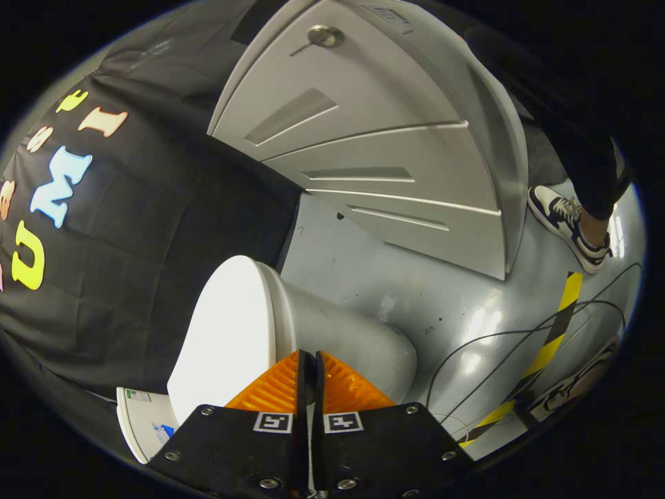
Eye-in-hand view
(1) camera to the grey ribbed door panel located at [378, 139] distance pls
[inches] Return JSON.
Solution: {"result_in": 6.5}
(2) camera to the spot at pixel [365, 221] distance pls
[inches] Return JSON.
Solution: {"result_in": 19.0}
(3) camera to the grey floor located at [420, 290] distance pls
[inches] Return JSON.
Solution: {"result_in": 19.8}
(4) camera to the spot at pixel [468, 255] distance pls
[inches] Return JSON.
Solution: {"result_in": 12.9}
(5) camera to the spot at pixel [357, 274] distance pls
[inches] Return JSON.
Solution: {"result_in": 26.6}
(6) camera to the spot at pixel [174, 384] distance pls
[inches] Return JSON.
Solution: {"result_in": 11.6}
